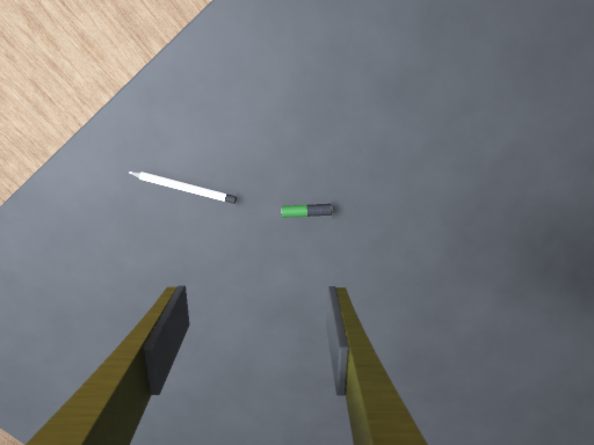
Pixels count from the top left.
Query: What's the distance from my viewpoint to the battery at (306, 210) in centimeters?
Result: Around 32.3 cm
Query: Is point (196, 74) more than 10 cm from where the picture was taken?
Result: Yes
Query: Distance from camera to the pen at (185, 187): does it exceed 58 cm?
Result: No
